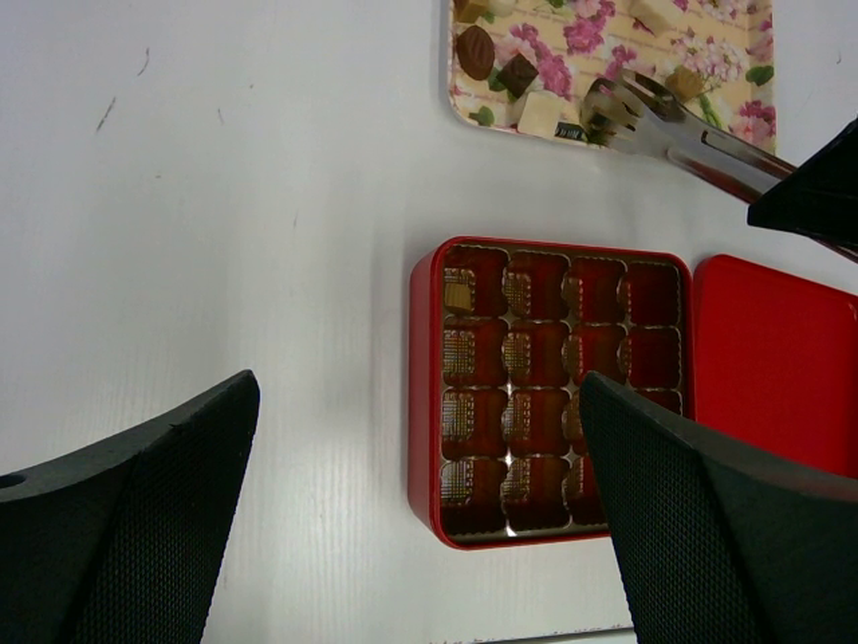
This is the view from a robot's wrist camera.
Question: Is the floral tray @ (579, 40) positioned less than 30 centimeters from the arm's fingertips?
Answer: Nope.

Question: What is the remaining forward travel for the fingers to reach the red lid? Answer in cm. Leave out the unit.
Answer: 19.0

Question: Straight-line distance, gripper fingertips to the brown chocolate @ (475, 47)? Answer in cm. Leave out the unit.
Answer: 31.3

